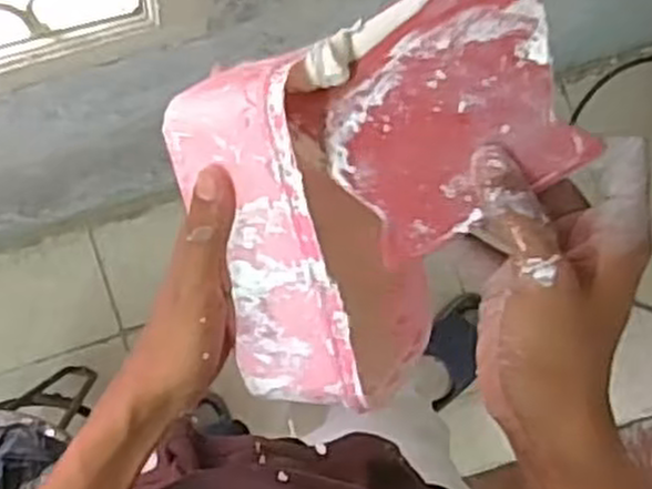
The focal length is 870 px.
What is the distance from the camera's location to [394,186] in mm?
408

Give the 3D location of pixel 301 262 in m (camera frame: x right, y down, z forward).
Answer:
(-0.013, 0.009, 0.421)

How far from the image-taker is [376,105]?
1.342ft

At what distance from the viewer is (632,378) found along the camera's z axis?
1.701 m

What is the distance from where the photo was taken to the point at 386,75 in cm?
40.8

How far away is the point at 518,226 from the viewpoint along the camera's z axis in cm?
37.5

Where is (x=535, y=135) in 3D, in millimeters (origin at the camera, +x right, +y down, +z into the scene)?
(92, -48, 398)

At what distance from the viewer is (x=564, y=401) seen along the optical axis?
0.369 meters

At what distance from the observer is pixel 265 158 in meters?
0.400

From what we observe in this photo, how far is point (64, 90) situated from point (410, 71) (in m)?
0.600

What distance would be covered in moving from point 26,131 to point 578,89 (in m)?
1.114

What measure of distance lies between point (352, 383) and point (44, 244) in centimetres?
122.2

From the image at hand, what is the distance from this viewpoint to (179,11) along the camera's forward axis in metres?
0.798

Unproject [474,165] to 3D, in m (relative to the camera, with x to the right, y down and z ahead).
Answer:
(0.065, -0.034, 0.397)

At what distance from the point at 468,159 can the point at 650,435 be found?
1456 mm

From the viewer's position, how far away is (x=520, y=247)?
370 millimetres

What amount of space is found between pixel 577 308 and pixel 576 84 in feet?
4.717
